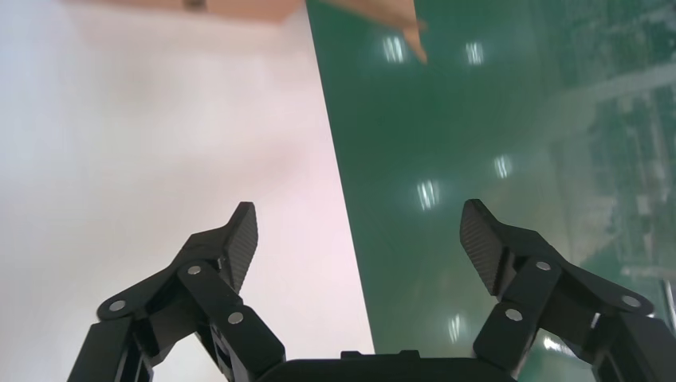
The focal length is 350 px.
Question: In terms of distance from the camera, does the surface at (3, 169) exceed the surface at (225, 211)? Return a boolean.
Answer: False

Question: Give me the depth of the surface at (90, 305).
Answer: About 22.9 centimeters.

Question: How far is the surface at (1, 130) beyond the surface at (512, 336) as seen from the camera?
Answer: About 13.8 centimeters.

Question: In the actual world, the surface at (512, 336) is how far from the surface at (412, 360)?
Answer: About 2.4 centimeters.

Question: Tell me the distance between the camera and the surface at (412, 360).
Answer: About 6.9 centimeters.

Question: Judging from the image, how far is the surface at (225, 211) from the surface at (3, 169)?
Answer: About 14.0 centimeters.

